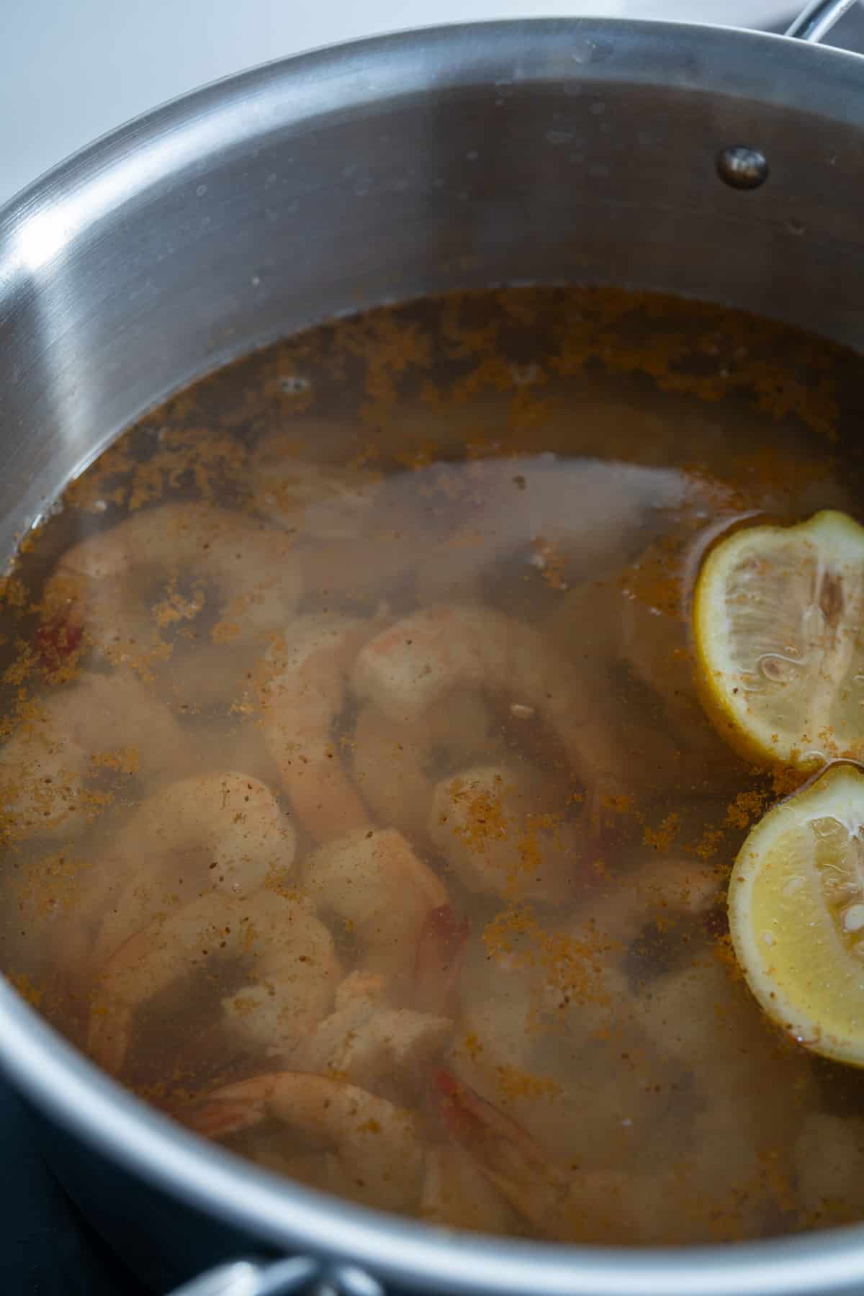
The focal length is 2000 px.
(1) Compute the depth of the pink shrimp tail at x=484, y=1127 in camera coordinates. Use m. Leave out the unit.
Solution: 0.415
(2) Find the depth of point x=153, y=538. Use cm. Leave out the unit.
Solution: 50.1
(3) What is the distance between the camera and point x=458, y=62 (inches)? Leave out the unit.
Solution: 19.0
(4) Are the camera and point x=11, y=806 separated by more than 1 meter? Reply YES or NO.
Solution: NO
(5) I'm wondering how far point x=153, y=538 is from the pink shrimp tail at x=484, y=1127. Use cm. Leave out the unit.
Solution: 17.3
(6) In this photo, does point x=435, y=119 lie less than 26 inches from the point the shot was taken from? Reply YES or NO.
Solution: YES
